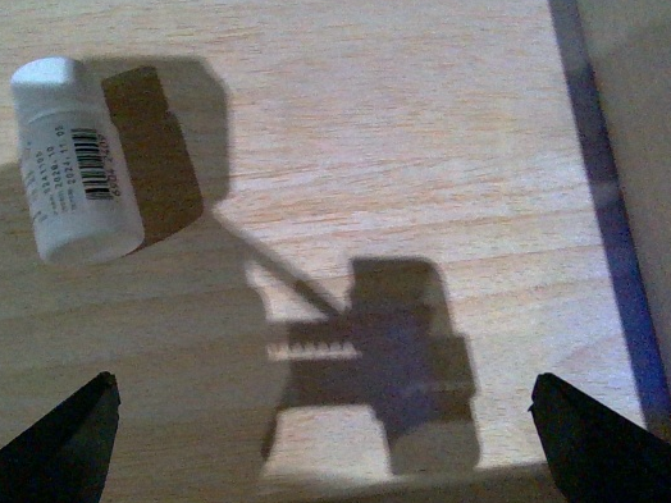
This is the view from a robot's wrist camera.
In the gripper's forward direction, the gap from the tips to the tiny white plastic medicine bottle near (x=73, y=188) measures 5.1 cm.
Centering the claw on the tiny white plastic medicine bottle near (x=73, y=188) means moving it 6.2 cm to the left and 2.4 cm up.
